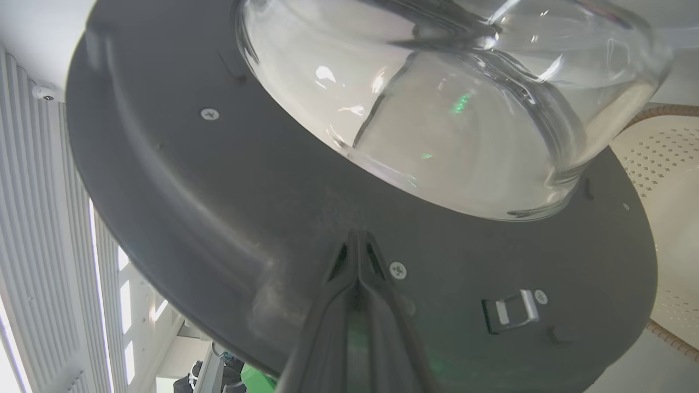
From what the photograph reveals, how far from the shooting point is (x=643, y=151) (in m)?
0.472

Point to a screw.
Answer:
[397,269]
